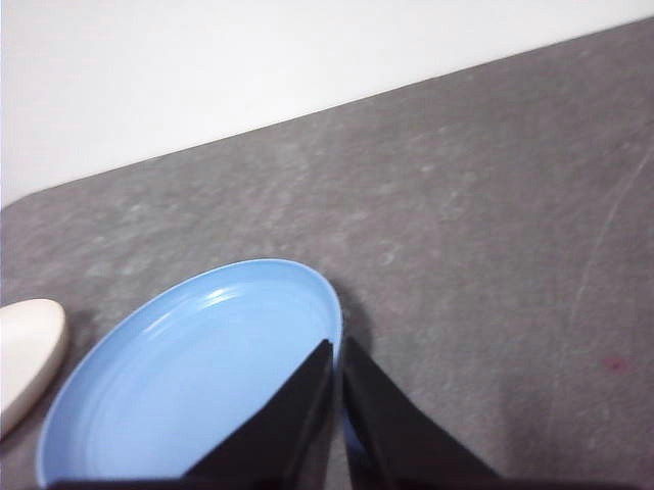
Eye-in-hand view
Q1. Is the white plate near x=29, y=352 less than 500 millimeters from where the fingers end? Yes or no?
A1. yes

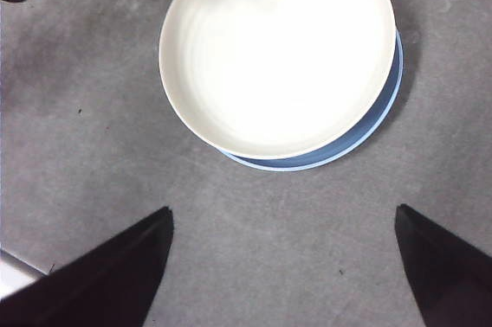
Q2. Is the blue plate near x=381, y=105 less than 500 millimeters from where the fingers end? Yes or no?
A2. yes

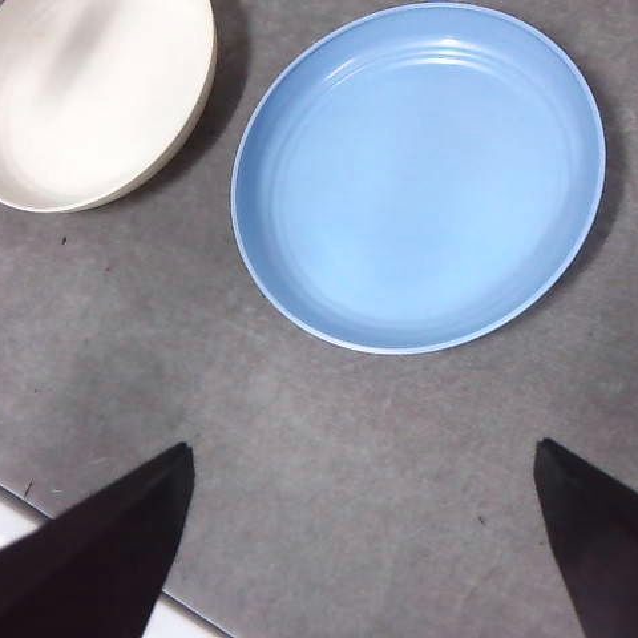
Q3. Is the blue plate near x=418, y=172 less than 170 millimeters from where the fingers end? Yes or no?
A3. no

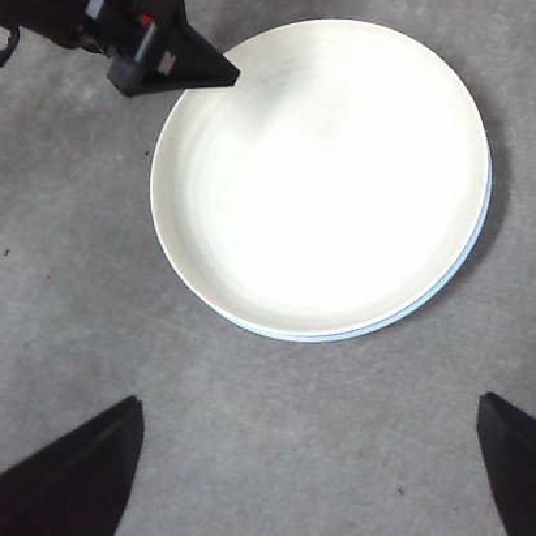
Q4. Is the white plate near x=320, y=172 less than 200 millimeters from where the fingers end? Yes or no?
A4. no

